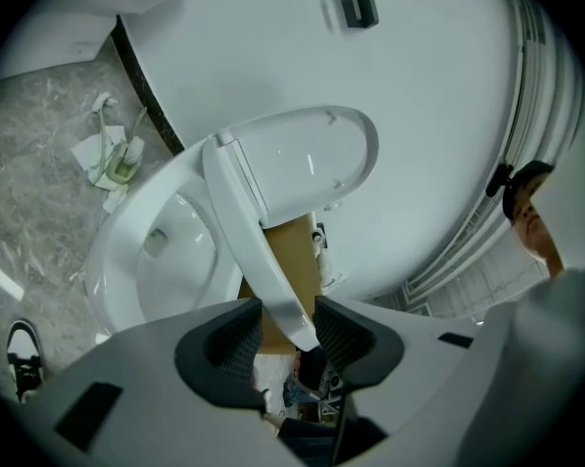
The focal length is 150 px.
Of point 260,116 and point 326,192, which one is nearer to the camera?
point 260,116

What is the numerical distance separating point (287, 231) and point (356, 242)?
0.964m

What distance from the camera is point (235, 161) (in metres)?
0.405

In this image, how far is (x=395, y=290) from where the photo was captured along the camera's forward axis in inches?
127.98

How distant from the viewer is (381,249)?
1487 mm

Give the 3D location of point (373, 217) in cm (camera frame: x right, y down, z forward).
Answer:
(65.0, -12.1, 109.4)

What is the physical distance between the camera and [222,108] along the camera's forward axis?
0.492m

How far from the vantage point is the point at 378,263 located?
177.7cm

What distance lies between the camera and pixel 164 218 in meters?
0.389

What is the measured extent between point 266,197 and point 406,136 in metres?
0.843

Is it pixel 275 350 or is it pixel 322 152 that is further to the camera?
pixel 322 152

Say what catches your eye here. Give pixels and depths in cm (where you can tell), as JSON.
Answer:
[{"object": "toilet seat", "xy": [253, 241]}, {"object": "upright lid", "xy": [308, 158], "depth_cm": 48.0}, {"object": "bowl", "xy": [122, 241]}]

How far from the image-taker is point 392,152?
69.1 cm

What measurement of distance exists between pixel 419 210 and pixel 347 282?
145.9cm

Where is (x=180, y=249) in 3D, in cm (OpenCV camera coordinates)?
(-37.9, 5.7, 42.9)

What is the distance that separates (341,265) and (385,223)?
72.3cm

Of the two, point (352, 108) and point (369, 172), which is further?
point (369, 172)

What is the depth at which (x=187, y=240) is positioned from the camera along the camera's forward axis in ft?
1.445
